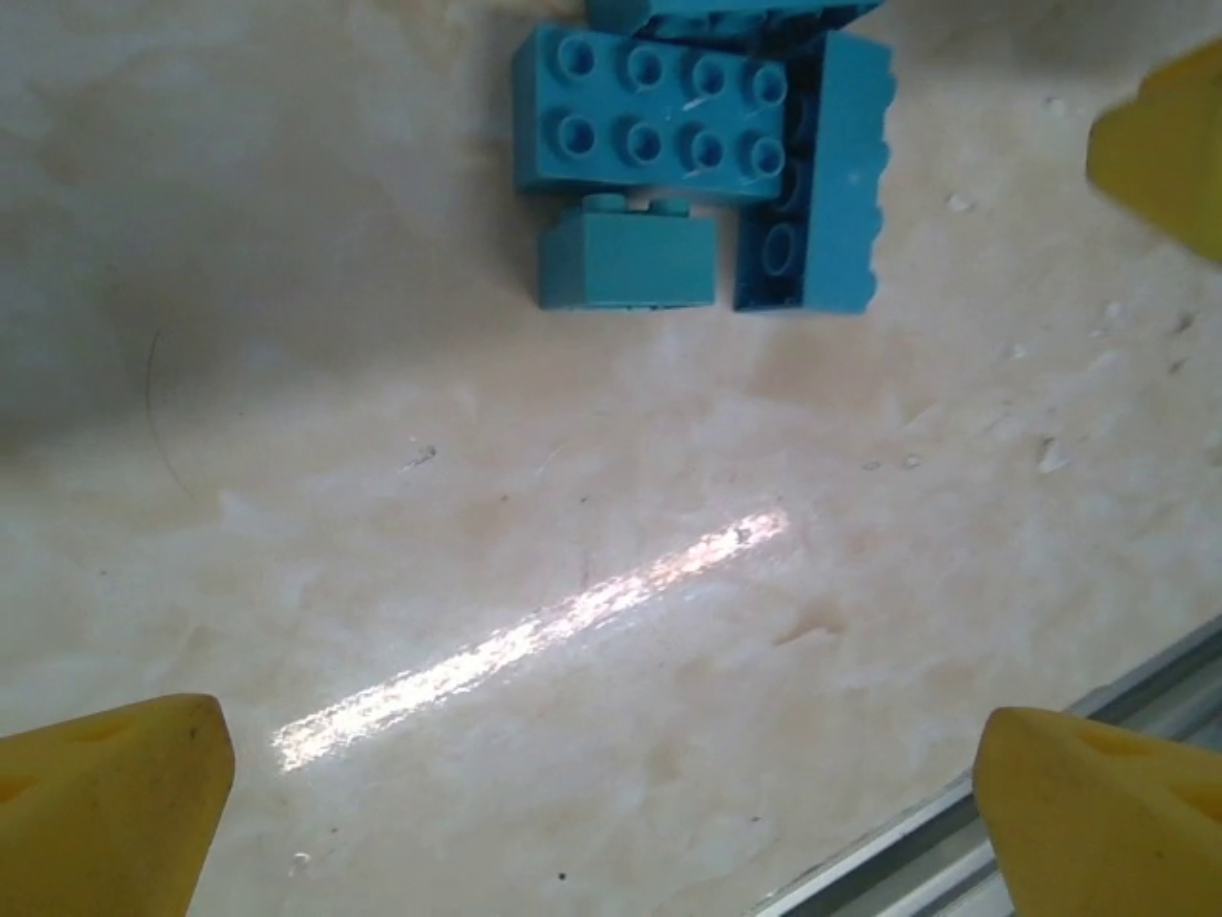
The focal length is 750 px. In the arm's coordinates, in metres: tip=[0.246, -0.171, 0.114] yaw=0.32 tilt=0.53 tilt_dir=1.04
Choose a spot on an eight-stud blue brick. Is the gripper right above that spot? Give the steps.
Eight-stud blue brick: at (613, 113)
Where the gripper would land: (439, 558)
Error right in the picture: about 0.036 m
Error up in the picture: about 0.103 m
Picture right, in the arm's axes = (cos(yaw), sin(yaw)) = (cos(0.32), sin(0.32)) = (0.949, 0.315)
Picture up, in the arm's axes = (-sin(yaw), cos(yaw)) = (-0.315, 0.949)
Move = error right * picture right + error up * picture up = 0.036 * (0.949, 0.315) + 0.103 * (-0.315, 0.949) = (0.002, 0.109) m
New position = tip + move = (0.246, -0.171) + (0.002, 0.109) = (0.248, -0.062) m
Length of the move = sqrt(0.002^2 + 0.109^2) = 0.109 m
Lined up (within 0.02 m)? 0.109 >= 0.02, so no
